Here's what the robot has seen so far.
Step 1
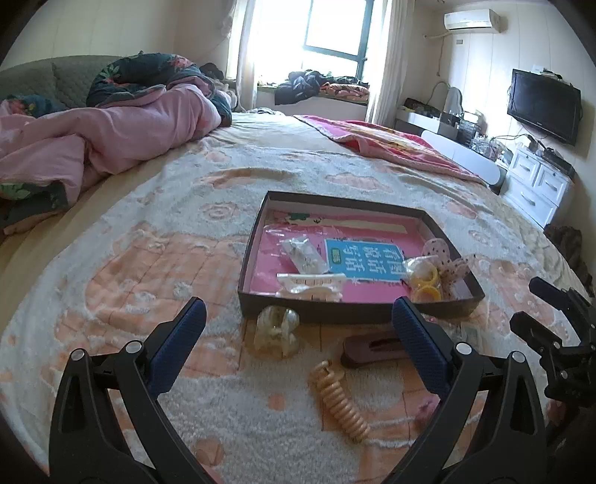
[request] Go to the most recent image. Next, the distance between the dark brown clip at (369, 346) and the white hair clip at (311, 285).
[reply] 84 mm
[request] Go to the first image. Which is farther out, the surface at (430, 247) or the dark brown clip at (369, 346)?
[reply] The surface at (430, 247)
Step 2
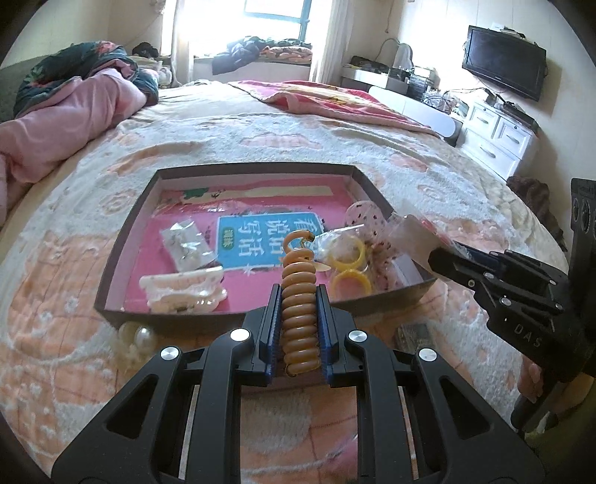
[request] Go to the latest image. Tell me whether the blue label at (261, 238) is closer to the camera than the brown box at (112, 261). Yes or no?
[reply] No
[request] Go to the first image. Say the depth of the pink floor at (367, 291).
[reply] 264 mm
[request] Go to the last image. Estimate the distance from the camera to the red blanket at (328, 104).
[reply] 735 mm
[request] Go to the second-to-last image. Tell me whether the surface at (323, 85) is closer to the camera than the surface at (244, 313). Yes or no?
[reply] No
